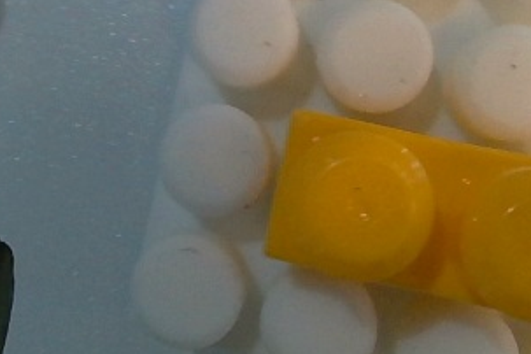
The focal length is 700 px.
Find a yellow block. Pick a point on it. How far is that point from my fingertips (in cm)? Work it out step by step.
Where the fingertips would meet: pixel (292, 265), depth ≈ 10.2 cm
Yellow block: pixel (456, 221), depth ≈ 13.2 cm
Forward = object depth - fingertip depth = 13.2 - 10.2 = 3.0 cm
Right of the fingertips ≈ 3.4 cm
Down from the fingertips ≈ -0.2 cm
Total distance = √(forward² + right² + down²) = √(3.0² + 3.4² + (-0.2)²) = 4.5 cm
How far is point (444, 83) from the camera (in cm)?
16.1
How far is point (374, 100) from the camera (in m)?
0.16
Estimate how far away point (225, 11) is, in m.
0.17
